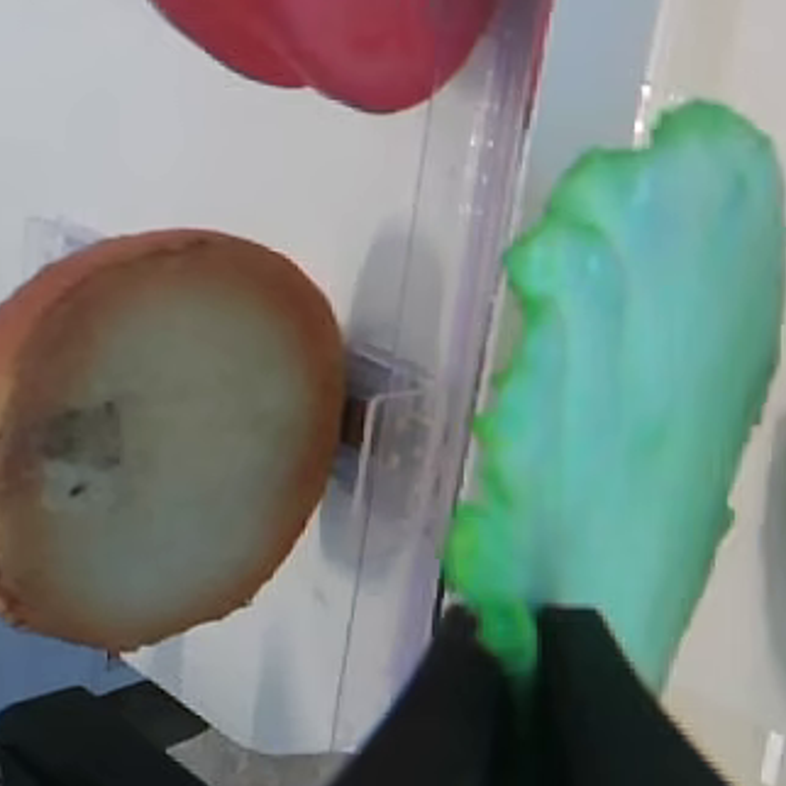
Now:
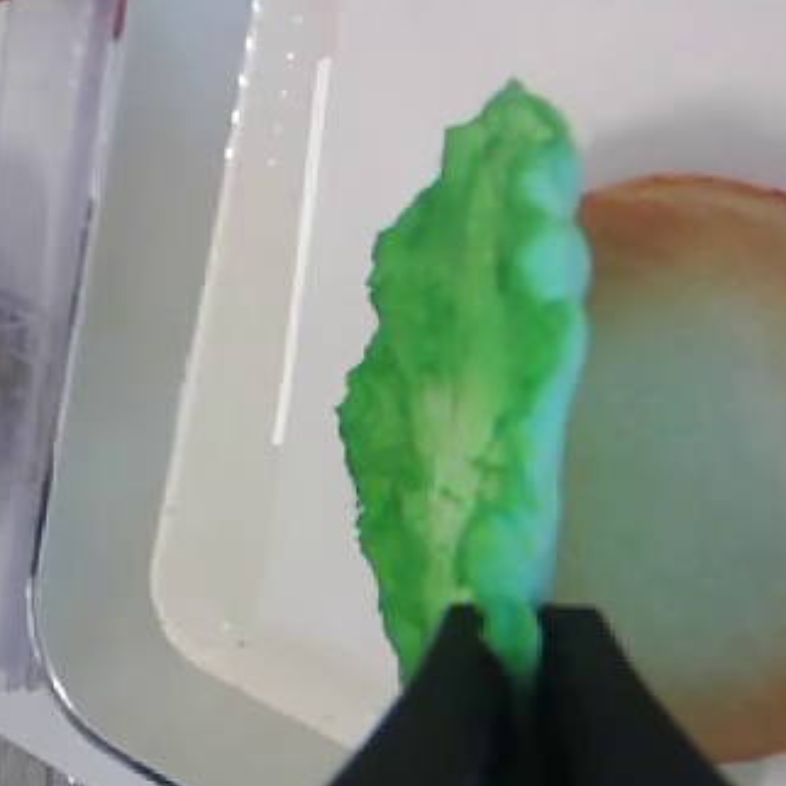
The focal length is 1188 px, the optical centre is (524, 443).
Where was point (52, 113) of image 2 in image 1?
[449, 198]
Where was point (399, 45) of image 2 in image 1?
[785, 113]
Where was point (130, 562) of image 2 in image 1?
hidden
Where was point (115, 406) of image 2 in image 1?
hidden
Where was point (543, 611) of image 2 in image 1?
on the gripper
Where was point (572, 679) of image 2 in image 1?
on the gripper
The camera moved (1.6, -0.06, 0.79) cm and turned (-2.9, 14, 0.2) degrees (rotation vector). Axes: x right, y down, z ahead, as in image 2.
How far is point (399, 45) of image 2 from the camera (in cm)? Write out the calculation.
Match in image 1: (785, 113)
Lens distortion: small
Corrected for the turn = (785, 113) rotated by (2.9, -14, -0.2) degrees = (491, 55)
Parallax in x = 491 - 399 = 92 px
Pixels from centre = 491 - 524 = -33 px
Depth = (focal length * move right - pixels from centre * move ahead) / parallax = (1188 * 1.6 - (-33) * 0.79) / 92 = (1900.8 - (-26.07)) / 92 = 1926.87 / 92 = 20.9 cm
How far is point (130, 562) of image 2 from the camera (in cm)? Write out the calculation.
Match in image 1: hidden, so can't triangulate
Estimated depth: about 25.6 cm
